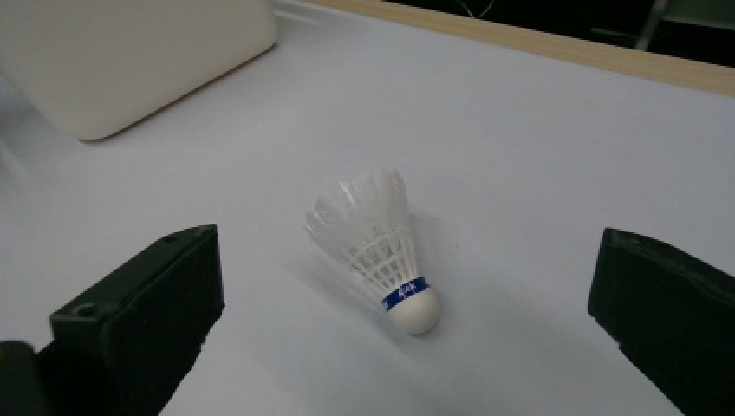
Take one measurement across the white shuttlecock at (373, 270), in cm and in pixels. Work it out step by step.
Real size ≈ 7.1 cm
Edges: (348, 183), (388, 319)
Size in pixels = √((388 − 348)² + (319 − 183)²) = 142 px
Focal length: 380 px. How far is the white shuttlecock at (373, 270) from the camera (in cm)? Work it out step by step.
Distance from the camera = focal length × real size ÷ size in pixels = 380 × 7.1 ÷ 142 = 19.0 cm
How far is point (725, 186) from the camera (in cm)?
22.7
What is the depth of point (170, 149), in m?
0.323
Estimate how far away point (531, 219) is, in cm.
22.7
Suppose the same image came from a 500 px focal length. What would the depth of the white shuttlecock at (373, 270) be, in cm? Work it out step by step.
Distance from the camera = focal length × real size ÷ size in pixels = 500 × 7.1 ÷ 142 = 25.0 cm
